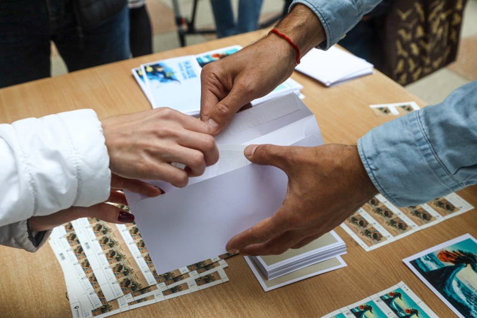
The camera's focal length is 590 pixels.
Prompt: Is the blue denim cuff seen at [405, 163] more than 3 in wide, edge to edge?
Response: Yes

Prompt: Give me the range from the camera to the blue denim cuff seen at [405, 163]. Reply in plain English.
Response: The blue denim cuff seen at [405, 163] has a depth from the camera of 0.75 m.

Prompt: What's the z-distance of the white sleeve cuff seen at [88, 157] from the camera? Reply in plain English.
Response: The distance between the lens and the white sleeve cuff seen at [88, 157] is 0.73 m.

